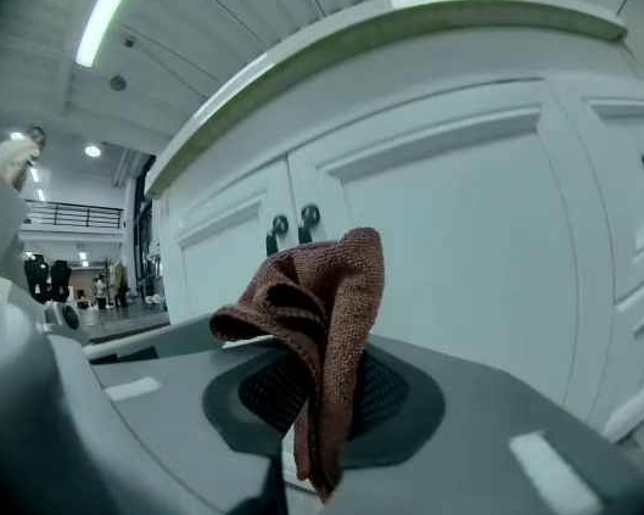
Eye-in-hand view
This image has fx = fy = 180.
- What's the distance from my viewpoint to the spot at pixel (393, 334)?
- ~14.8 centimeters
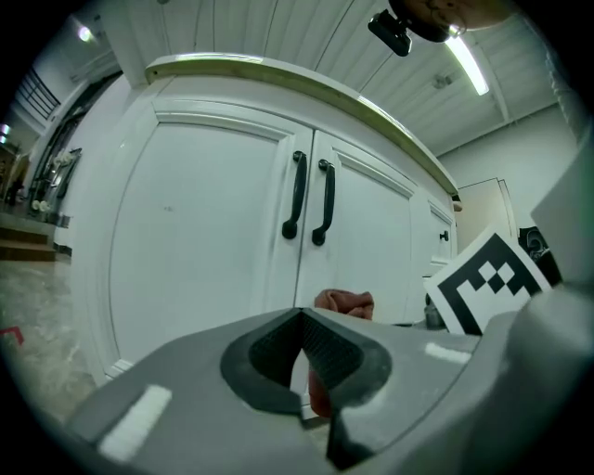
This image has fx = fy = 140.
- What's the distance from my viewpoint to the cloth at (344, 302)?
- ~14.9 centimeters
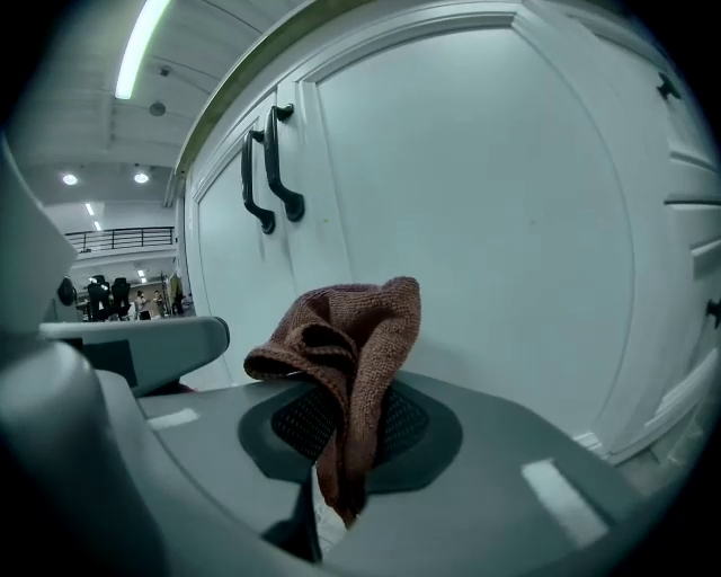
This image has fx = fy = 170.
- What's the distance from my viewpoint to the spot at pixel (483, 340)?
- ~8.0 centimeters
